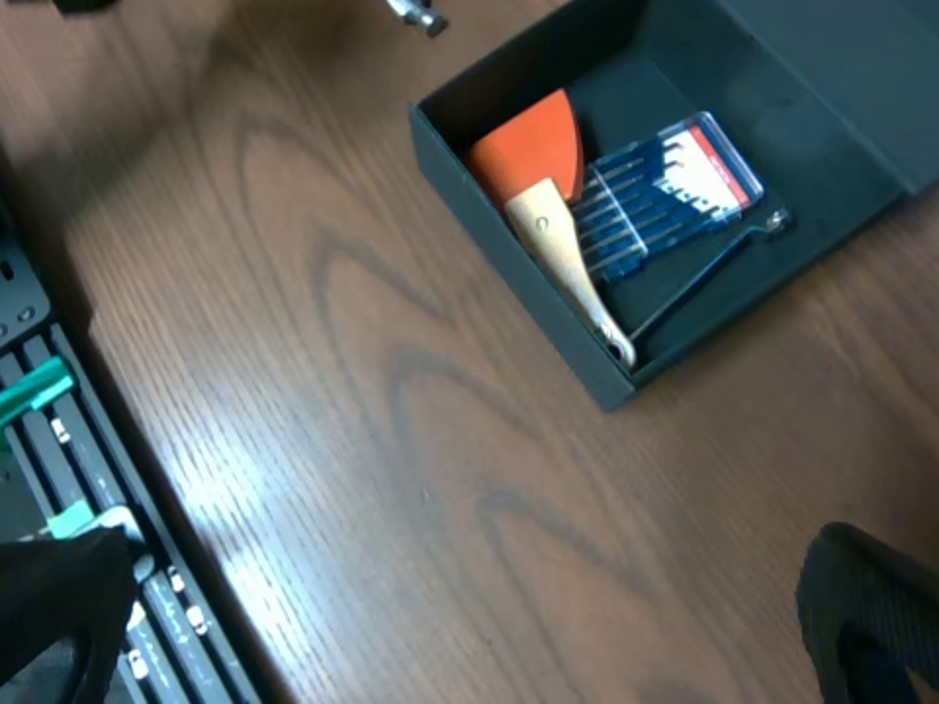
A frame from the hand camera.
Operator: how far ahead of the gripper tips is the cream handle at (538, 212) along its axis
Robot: approx. 12.0 inches
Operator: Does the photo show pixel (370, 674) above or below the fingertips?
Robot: below
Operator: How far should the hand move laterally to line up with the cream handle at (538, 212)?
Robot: right: 2.4 inches
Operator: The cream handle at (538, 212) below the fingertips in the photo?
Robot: no
